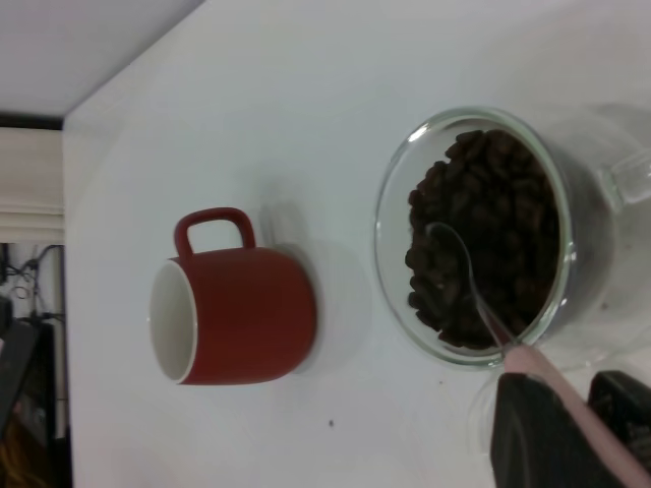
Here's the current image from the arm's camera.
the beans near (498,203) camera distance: 8 inches
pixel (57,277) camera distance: 53 inches
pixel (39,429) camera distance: 56 inches
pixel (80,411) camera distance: 36 inches
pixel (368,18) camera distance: 15 inches
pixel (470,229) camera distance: 9 inches
